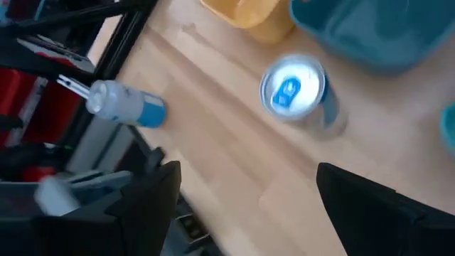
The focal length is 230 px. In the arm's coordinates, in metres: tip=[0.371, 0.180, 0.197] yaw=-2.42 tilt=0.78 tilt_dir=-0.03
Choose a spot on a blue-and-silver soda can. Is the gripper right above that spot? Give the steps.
Blue-and-silver soda can: at (299, 99)
Spot straight below the gripper: (337, 165)
Offset right in the picture ≈ 0.000 m
Offset up in the picture ≈ 0.049 m
Picture right, in the arm's axes = (cos(yaw), sin(yaw)) = (cos(-2.42), sin(-2.42)) = (-0.751, -0.661)
Picture up, in the arm's axes = (-sin(yaw), cos(yaw)) = (0.661, -0.751)
Move = offset right × picture right + offset up × picture up = 0.000 × (-0.751, -0.661) + 0.049 × (0.661, -0.751) = (0.032, -0.037) m
New position = tip + move = (0.371, 0.180) + (0.032, -0.037) = (0.403, 0.143) m
Length of the move = √(0.032² + (-0.037)²) = 0.049 m
Lined up (within 0.02 m)? 0.049 ≥ 0.02, so no
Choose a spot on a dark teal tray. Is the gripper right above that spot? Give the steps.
Dark teal tray: at (384, 33)
Spot straight below the gripper: (337, 165)
Offset right in the picture ≈ 0.058 m
Offset up in the picture ≈ 0.150 m
Picture right, in the arm's axes = (cos(yaw), sin(yaw)) = (cos(-2.42), sin(-2.42)) = (-0.751, -0.661)
Picture up, in the arm's axes = (-sin(yaw), cos(yaw)) = (0.661, -0.751)
Move = offset right × picture right + offset up × picture up = 0.058 × (-0.751, -0.661) + 0.150 × (0.661, -0.751) = (0.056, -0.151) m
New position = tip + move = (0.371, 0.180) + (0.056, -0.151) = (0.427, 0.029) m
Length of the move = √(0.056² + (-0.151)²) = 0.161 m
Lined up (within 0.02 m)? 0.161 ≥ 0.02, so no
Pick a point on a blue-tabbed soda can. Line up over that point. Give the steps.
Blue-tabbed soda can: at (119, 103)
Spot straight below the gripper: (337, 165)
Offset right in the picture ≈ -0.289 m
Offset up in the picture ≈ 0.094 m
Picture right, in the arm's axes = (cos(yaw), sin(yaw)) = (cos(-2.42), sin(-2.42)) = (-0.751, -0.661)
Picture up, in the arm's axes = (-sin(yaw), cos(yaw)) = (0.661, -0.751)
Move = offset right × picture right + offset up × picture up = -0.289 × (-0.751, -0.661) + 0.094 × (0.661, -0.751) = (0.279, 0.120) m
New position = tip + move = (0.371, 0.180) + (0.279, 0.120) = (0.650, 0.300) m
Length of the move = √(0.279² + 0.120²) = 0.304 m
Lined up already (within 0.02 m)? 0.304 ≥ 0.02, so no
